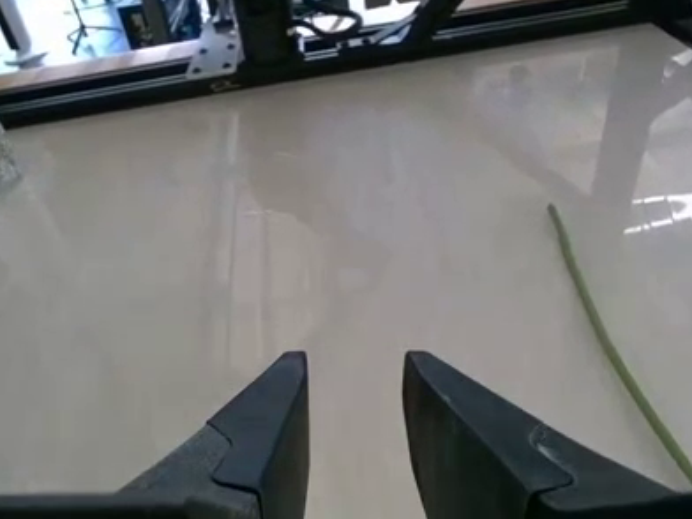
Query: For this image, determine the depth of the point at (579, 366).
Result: ~0.265 m
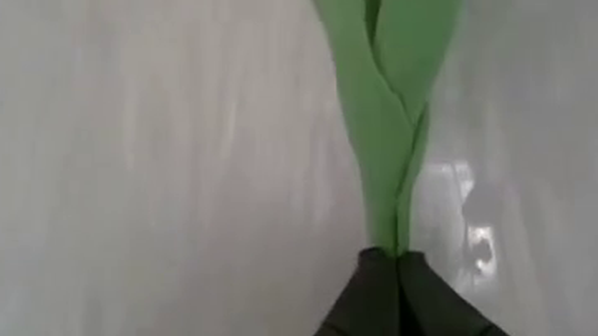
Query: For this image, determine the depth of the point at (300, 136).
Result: ~0.107 m
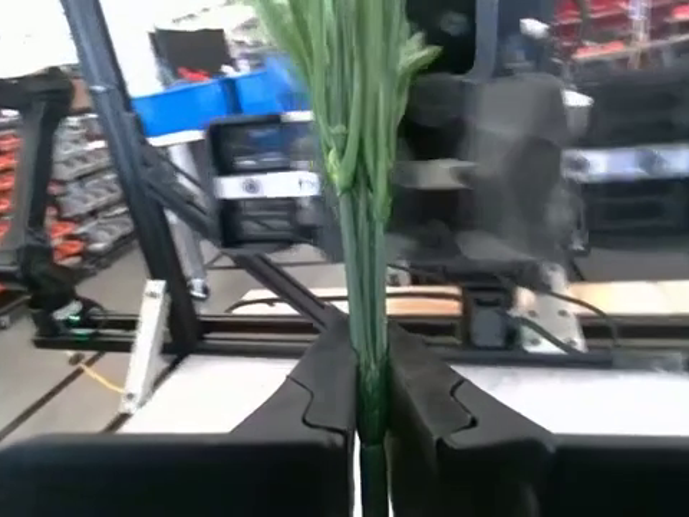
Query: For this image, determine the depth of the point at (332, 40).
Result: ~0.082 m
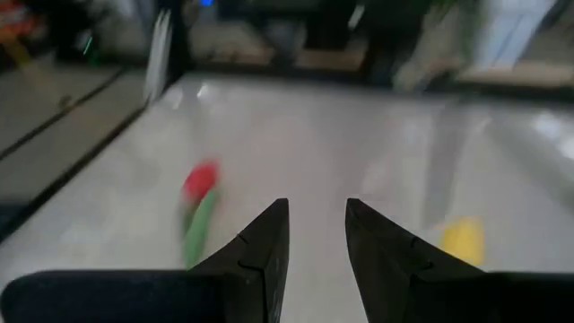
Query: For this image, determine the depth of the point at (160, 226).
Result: ~0.290 m
